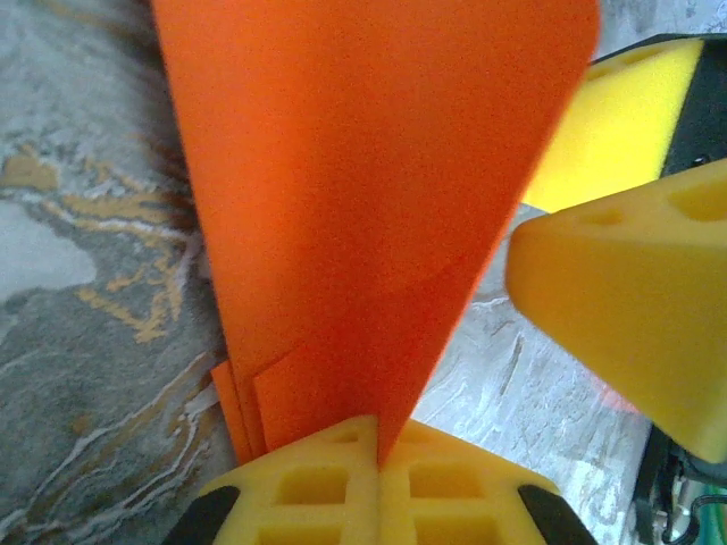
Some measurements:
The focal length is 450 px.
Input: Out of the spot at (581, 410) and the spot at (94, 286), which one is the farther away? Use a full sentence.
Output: In terms of distance to the camera, between the spot at (581, 410) and the spot at (94, 286) the larger belongs to the spot at (581, 410).
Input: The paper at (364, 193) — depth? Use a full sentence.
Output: Relative to the camera, the paper at (364, 193) sits at a depth of 76 mm.
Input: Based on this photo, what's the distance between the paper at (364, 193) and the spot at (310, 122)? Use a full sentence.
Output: The distance from the paper at (364, 193) to the spot at (310, 122) is 14 mm.
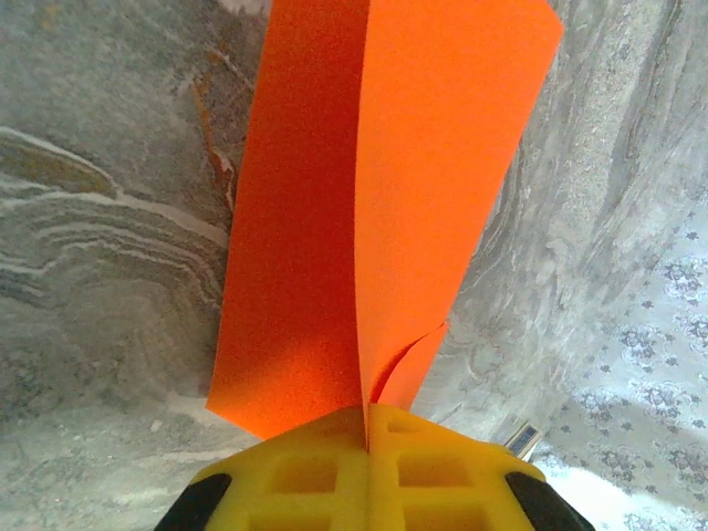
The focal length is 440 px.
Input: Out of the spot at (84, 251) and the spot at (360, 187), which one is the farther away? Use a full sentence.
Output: In terms of distance to the camera, between the spot at (84, 251) and the spot at (360, 187) the larger belongs to the spot at (360, 187).
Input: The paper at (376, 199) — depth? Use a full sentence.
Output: Relative to the camera, the paper at (376, 199) sits at a depth of 93 mm.
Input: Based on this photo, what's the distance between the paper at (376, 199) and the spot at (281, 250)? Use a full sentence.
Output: The distance from the paper at (376, 199) to the spot at (281, 250) is 25 mm.
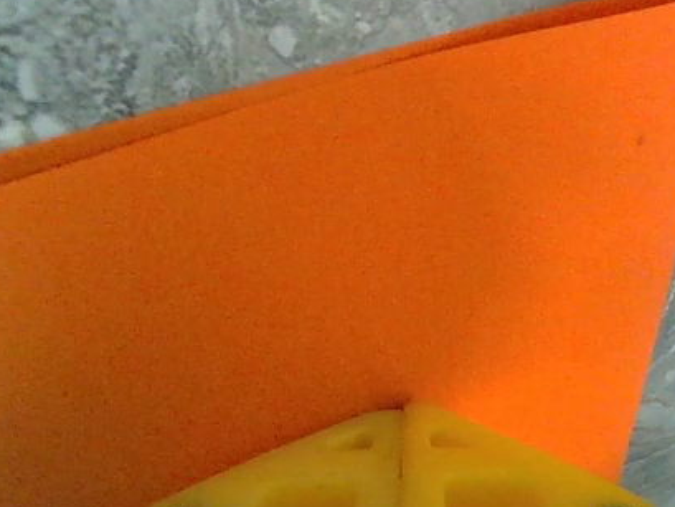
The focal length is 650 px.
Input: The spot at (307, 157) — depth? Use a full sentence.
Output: Relative to the camera, the spot at (307, 157) sits at a depth of 63 mm.
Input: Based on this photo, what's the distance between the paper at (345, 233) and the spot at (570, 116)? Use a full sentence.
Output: The distance from the paper at (345, 233) to the spot at (570, 116) is 31 mm.
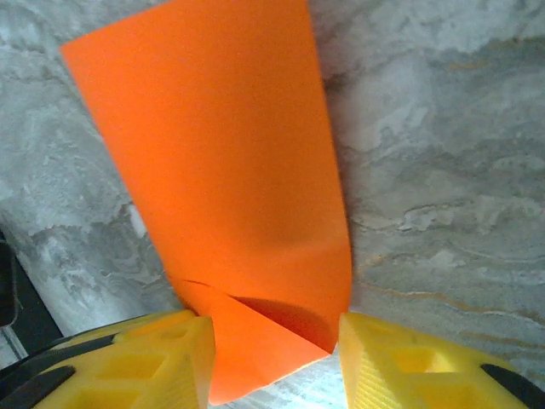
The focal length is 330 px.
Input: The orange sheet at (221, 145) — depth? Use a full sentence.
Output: Relative to the camera, the orange sheet at (221, 145) sits at a depth of 100 mm.
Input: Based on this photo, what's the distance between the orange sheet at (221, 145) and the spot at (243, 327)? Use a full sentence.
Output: The distance from the orange sheet at (221, 145) to the spot at (243, 327) is 77 mm.
